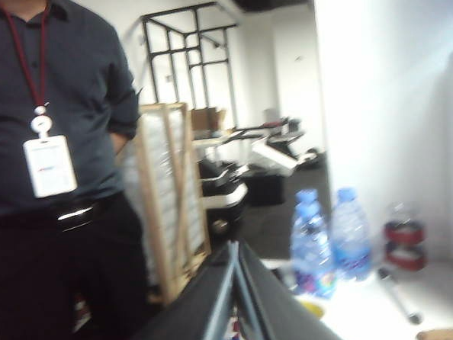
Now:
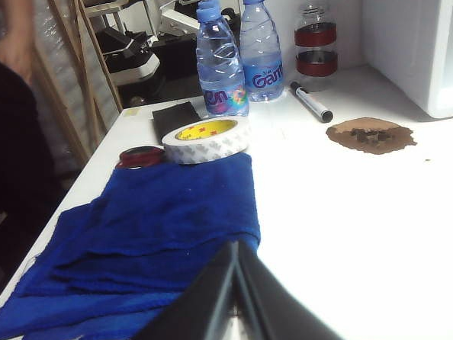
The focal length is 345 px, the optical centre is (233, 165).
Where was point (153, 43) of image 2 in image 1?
[242, 173]
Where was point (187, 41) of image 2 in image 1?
[273, 175]
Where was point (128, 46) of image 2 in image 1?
[220, 177]
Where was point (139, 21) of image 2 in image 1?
[232, 151]
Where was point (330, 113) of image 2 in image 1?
[420, 316]
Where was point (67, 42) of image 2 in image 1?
[174, 172]
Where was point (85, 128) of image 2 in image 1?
[171, 246]
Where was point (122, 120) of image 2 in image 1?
hidden
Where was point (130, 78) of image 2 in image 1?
[216, 204]
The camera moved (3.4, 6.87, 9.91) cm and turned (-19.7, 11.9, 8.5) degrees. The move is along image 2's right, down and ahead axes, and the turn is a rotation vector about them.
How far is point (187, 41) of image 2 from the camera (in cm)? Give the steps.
Match in image 1: (273, 175)
Lens distortion: small
Without the rotation = (273, 175) rotated by (19.7, -11.9, -8.5) degrees = (193, 52)
Parallax in y = 52 - 41 = 11 px
Pixels from centre = 52 - 165 = -113 px
Depth = (focal length * move down - pixels from centre * move ahead) / parallax = (345 * 6.87 - (-113) * 9.91) / 11 = (2370.15 - (-1119.83)) / 11 = 3489.98 / 11 = 317.3 cm
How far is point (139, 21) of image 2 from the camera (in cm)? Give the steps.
Match in image 1: (232, 151)
Lens distortion: small
Without the rotation = (232, 151) rotated by (19.7, -11.9, -8.5) degrees = (144, 30)
Parallax in y = 30 - 21 = 9 px, too small to triangulate
Depth: about 372.5 cm
